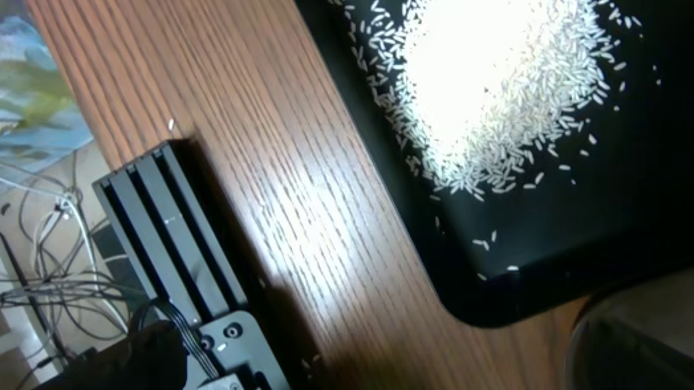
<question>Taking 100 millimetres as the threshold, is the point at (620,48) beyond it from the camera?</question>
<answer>yep</answer>
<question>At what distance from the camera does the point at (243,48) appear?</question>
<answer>254 millimetres</answer>
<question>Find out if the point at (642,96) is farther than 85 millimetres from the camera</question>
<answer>yep</answer>
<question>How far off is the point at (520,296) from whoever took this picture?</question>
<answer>216 millimetres</answer>
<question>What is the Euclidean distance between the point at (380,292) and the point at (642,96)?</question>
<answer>175 millimetres</answer>
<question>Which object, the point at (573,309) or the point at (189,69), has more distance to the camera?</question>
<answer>the point at (189,69)</answer>
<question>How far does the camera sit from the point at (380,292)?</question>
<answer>254 millimetres</answer>
